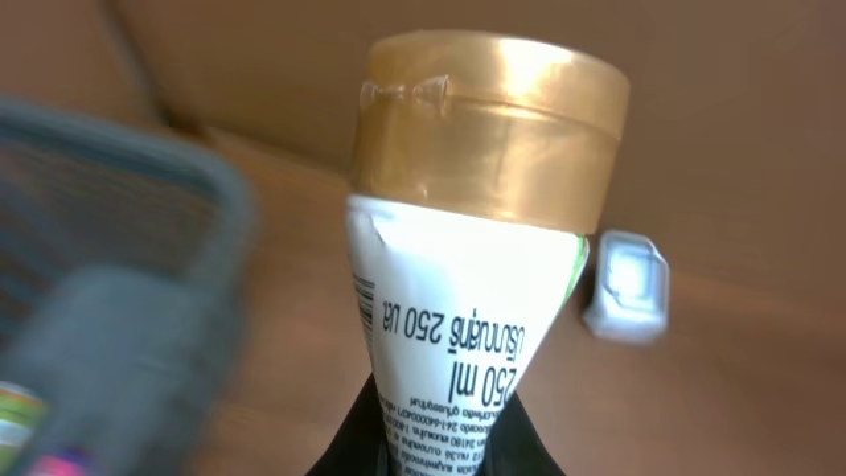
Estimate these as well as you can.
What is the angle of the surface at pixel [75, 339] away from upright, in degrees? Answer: 90
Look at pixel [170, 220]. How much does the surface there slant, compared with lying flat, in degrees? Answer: 86
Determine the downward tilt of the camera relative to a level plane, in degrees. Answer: 58
